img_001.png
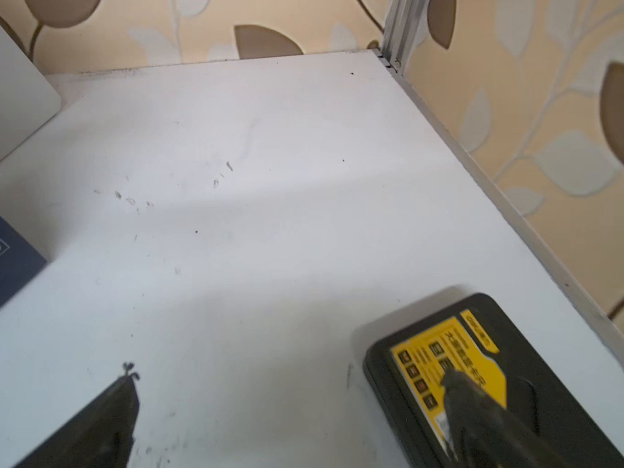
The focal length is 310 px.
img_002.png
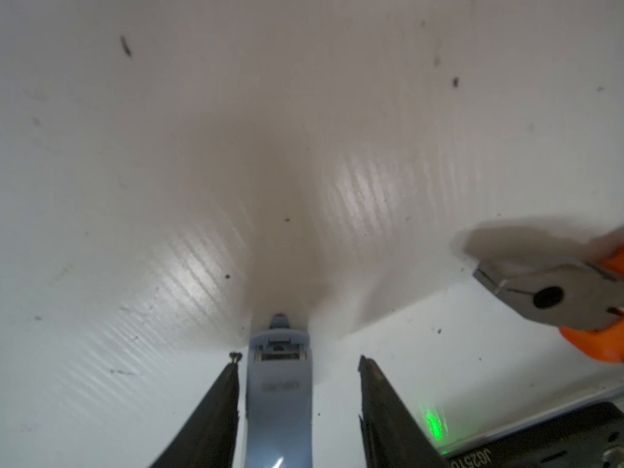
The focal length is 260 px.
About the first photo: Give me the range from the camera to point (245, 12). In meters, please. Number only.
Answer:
0.404
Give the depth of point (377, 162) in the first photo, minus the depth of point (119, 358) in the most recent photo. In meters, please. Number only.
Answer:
0.213
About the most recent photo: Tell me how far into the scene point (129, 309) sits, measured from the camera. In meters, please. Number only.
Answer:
0.091
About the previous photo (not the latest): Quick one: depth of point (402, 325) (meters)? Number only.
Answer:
0.214
